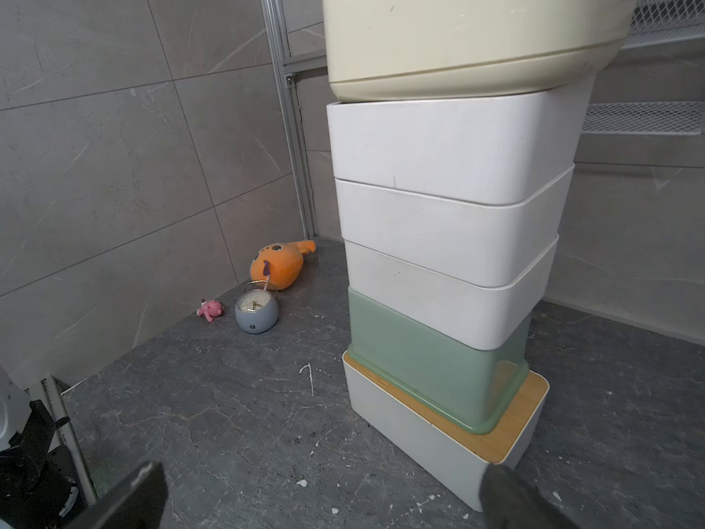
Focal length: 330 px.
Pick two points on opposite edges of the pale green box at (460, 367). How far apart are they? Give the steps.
Real size ≈ 20.6 cm
Edge pixels: (348, 349), (525, 378)
Size in the image = √((525 − 348)² + (378 − 349)²) = 179 px
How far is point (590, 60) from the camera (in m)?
0.178
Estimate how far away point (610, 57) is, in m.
0.192
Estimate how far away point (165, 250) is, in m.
0.753
